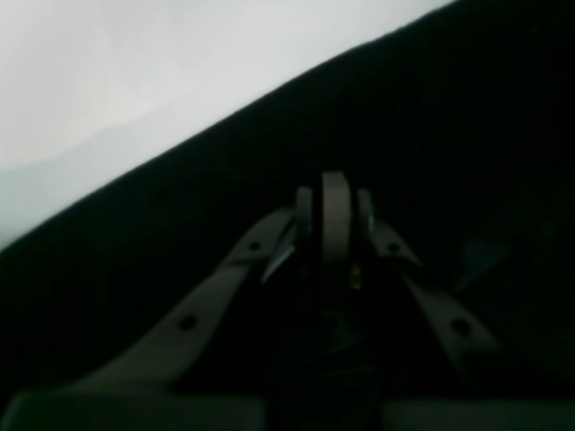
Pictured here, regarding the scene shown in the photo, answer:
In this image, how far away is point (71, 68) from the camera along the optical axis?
0.475 ft

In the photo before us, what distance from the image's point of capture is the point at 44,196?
0.151 m

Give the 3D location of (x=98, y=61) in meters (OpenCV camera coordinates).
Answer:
(-0.078, -0.064, 0.145)

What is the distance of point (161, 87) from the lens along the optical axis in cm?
14.8

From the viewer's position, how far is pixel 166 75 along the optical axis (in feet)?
0.482

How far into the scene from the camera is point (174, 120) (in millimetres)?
148

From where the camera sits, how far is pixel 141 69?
14.7 centimetres

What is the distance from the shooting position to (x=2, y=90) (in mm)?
144

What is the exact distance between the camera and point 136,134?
0.150 meters

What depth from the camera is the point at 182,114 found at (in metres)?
0.148

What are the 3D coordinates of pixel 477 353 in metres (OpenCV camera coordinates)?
(0.033, 0.024, 0.053)
